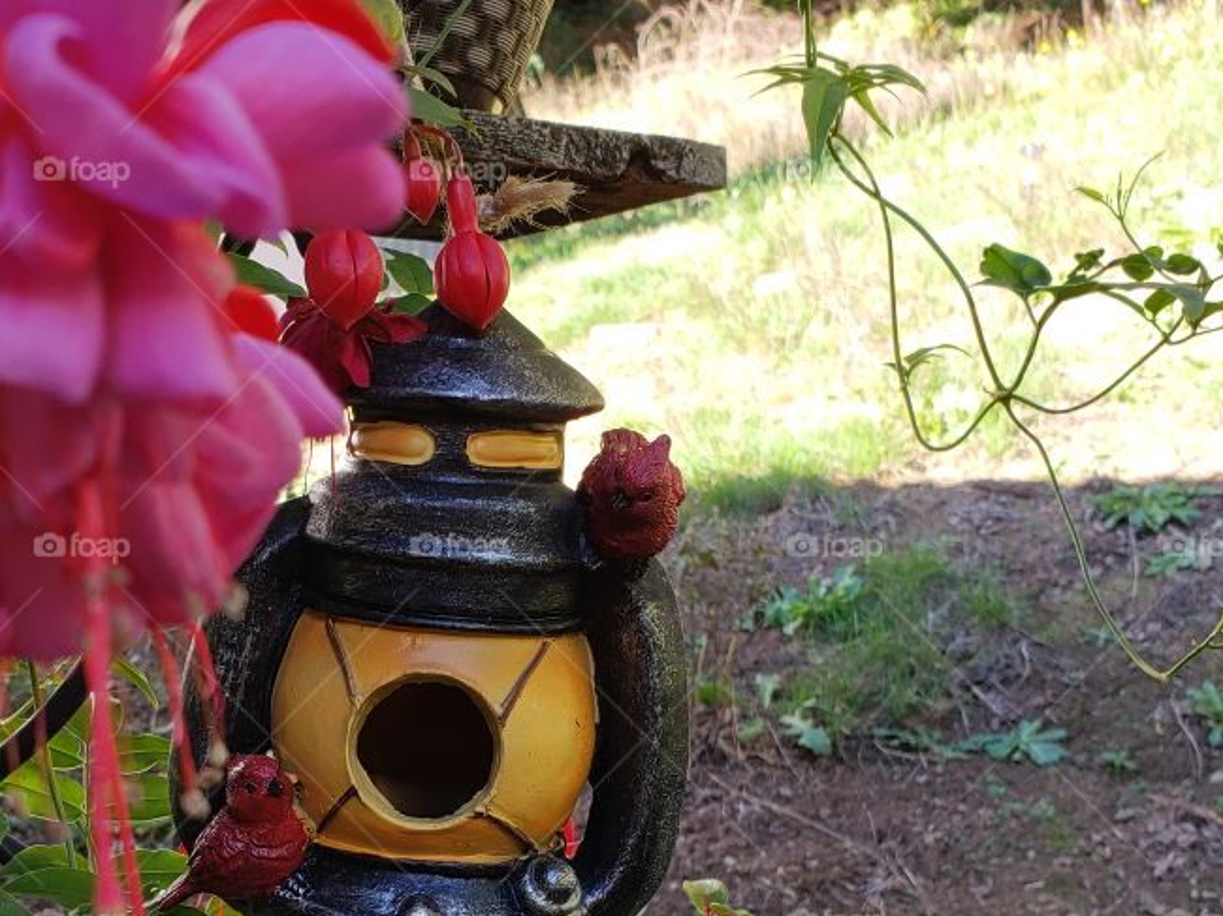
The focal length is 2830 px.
Q: Estimate the actual length of the red bird figurine near x=243, y=839. [m]
A: 0.053
Q: Does a 0.01 m opening suffice to grasp the red bird figurine near x=243, y=839 across its width? Return a boolean.
A: False
